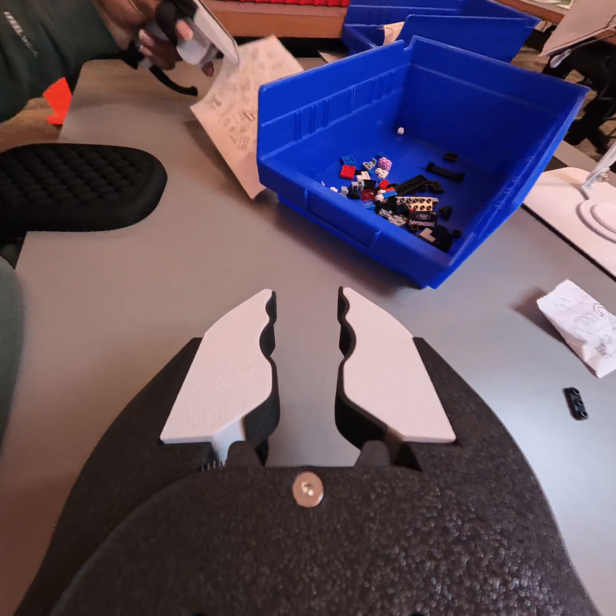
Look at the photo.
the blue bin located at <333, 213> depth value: 22.9 centimeters
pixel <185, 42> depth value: 31.6 centimeters
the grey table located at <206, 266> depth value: 23.8 centimeters
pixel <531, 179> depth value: 17.2 centimeters
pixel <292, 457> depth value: 16.2 centimeters
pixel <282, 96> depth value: 23.0 centimeters
